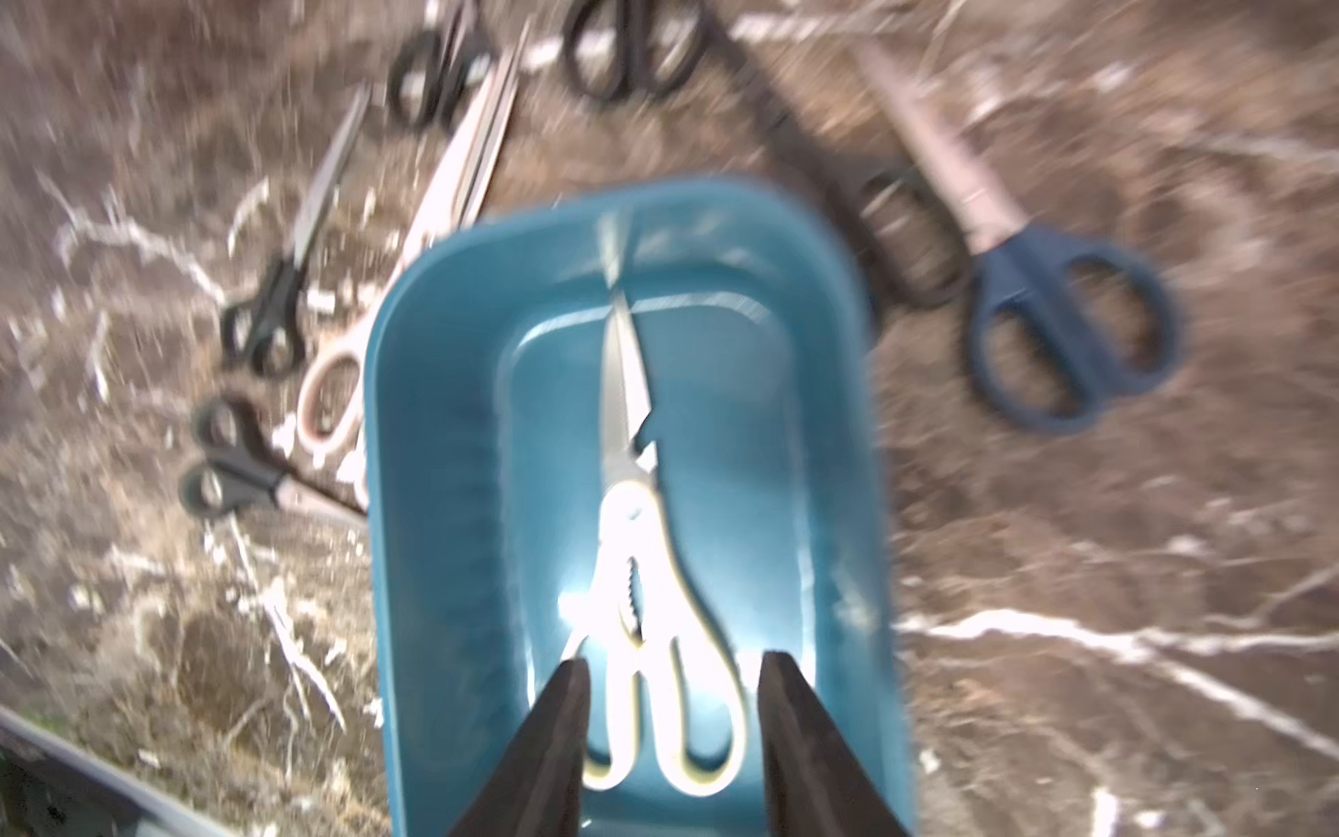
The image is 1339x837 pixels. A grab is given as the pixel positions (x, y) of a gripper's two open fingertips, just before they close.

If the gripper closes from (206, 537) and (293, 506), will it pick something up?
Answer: No

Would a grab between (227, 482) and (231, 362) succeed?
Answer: No

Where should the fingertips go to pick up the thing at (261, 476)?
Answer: [[189, 521], [271, 416]]

